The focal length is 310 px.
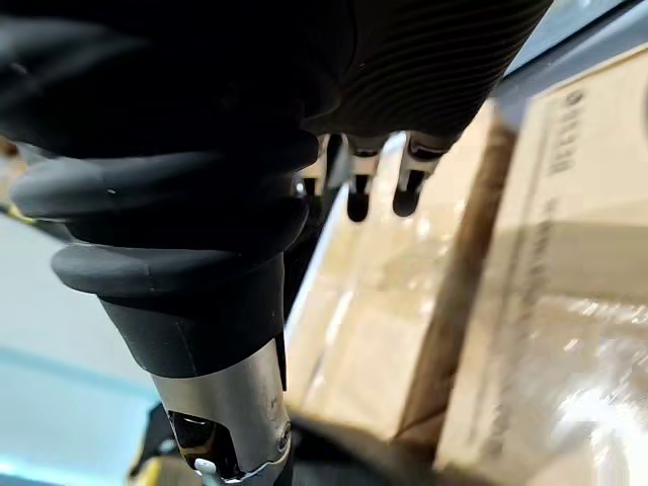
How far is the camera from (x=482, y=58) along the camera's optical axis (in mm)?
76

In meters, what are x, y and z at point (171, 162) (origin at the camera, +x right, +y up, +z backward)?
(-0.025, 0.016, -0.053)

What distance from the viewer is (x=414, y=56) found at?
70 mm

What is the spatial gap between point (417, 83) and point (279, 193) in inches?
1.84

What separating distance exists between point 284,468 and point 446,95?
13.2cm

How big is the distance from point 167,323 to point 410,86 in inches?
3.34

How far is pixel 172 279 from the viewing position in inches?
2.46

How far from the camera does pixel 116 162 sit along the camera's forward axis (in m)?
0.051

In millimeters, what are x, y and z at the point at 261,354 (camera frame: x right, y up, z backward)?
(-16, -29, -90)

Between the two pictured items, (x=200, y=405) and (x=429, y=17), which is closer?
(x=429, y=17)

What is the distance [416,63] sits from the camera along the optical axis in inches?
2.84

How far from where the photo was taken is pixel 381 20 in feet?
0.200

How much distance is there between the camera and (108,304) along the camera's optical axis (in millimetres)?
70

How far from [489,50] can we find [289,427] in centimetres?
12.9

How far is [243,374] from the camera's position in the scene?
0.088 meters

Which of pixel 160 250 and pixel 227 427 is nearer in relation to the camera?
pixel 160 250

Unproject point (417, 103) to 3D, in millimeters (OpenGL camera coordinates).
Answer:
(29, 44, -88)

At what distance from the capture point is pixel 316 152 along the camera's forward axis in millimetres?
72

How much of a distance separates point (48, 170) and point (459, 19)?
8.4cm

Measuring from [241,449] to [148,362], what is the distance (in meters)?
0.042

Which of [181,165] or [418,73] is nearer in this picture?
[181,165]
